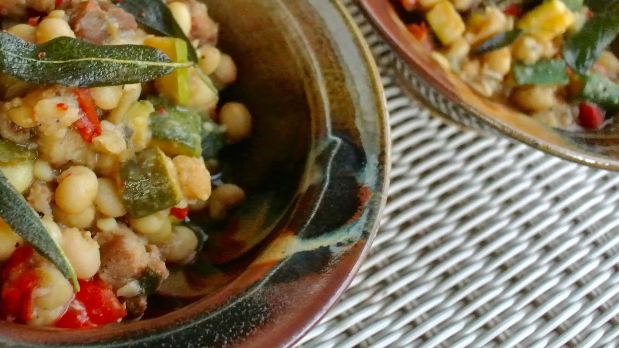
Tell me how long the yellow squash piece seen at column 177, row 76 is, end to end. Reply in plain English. Around 1.9 centimetres long.
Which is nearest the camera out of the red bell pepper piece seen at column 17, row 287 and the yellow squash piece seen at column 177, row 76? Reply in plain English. The red bell pepper piece is nearer the lens.
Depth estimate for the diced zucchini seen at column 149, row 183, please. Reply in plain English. Estimated at 25.2 centimetres.
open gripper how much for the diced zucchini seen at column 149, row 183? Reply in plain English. It measures about 1.5 centimetres.
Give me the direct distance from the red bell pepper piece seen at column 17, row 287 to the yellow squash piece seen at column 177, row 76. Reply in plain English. Roughly 7.3 centimetres in a straight line.
